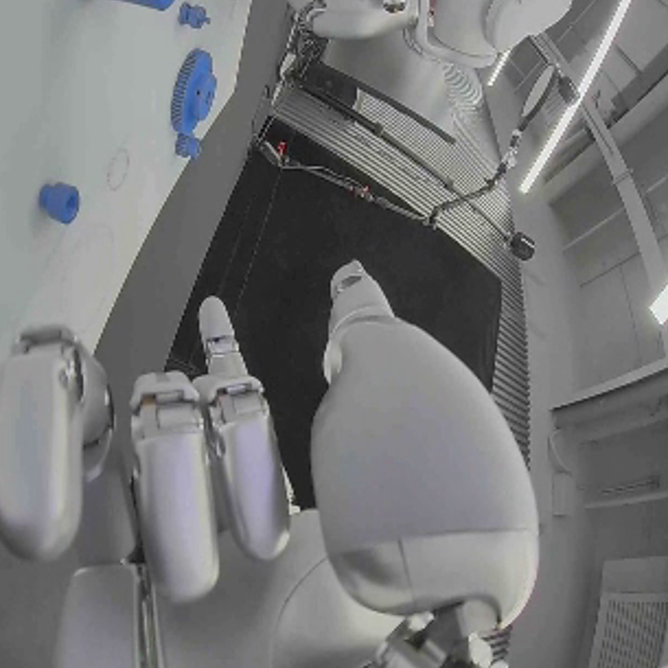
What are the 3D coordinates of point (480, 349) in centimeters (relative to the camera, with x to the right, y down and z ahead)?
(70.5, 5.6, 132.9)

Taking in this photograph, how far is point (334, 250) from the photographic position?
1042 millimetres

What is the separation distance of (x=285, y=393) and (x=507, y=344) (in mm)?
1420

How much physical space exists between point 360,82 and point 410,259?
68.0 cm

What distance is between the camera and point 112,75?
10.5 cm

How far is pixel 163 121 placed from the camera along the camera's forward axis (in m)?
0.18

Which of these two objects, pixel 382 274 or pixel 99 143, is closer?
pixel 99 143

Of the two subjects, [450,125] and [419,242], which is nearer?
[450,125]

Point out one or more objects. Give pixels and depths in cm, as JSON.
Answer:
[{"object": "gear", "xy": [193, 90], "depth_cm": 19.1}]

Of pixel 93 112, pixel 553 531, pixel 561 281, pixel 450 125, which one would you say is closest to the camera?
pixel 93 112

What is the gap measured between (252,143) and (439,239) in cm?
89.7

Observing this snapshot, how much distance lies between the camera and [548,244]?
2.34 m

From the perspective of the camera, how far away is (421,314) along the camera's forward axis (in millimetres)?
1177

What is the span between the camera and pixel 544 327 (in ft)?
6.37

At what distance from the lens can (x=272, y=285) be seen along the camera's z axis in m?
0.93

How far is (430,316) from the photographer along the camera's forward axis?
1197mm

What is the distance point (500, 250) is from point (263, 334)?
65.70 inches

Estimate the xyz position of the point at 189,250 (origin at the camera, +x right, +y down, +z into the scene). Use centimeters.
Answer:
(-22.6, -10.7, 42.2)
